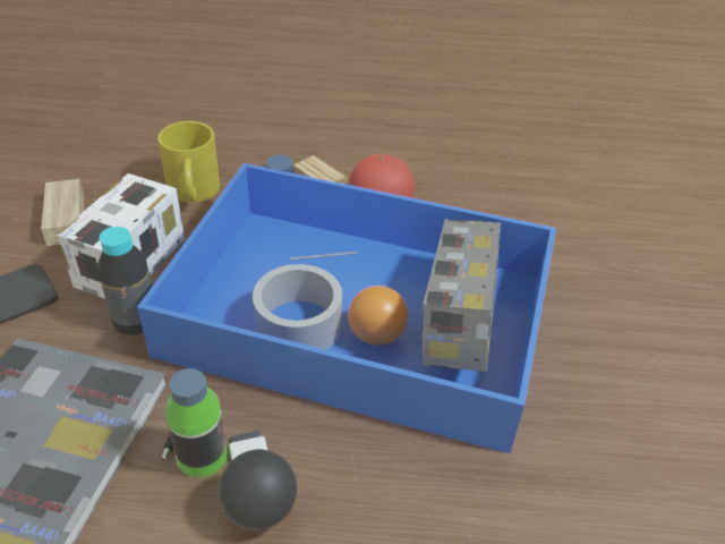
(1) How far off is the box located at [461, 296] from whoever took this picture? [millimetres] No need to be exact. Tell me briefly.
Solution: Roughly 713 mm from the viewpoint.
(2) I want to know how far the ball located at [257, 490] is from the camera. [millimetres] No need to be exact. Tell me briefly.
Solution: Somewhere near 612 mm.
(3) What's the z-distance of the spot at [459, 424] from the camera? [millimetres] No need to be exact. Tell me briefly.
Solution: Estimated at 712 mm.
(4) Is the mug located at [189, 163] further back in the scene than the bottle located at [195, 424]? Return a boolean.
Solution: true
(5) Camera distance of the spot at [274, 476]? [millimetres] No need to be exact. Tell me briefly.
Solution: 621 mm or so.
